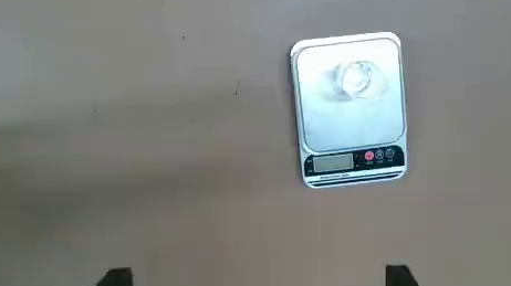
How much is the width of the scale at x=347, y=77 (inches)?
6 inches
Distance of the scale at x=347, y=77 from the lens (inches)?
22 inches
